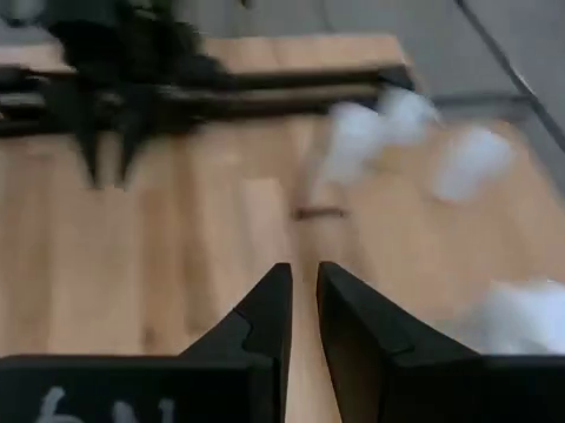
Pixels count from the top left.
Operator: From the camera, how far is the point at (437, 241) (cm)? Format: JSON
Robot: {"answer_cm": 48.6}
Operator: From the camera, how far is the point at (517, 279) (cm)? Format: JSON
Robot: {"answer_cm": 47.2}
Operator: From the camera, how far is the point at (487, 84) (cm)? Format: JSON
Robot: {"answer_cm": 195.3}
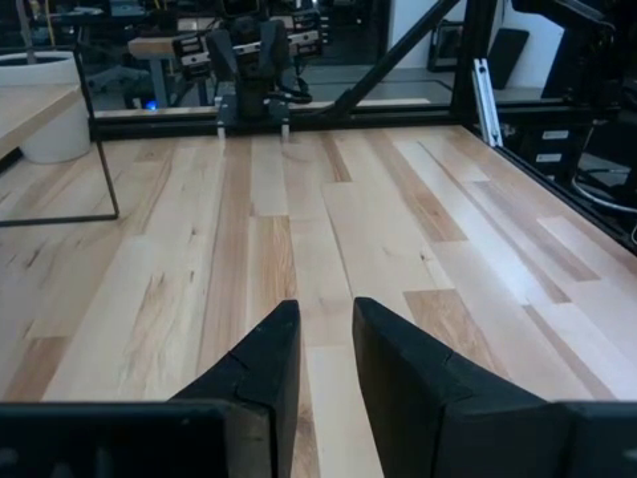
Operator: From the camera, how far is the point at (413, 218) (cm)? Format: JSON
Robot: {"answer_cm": 48.2}
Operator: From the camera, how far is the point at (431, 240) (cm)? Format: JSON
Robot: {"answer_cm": 44.2}
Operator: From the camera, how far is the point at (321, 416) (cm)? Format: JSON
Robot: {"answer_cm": 26.6}
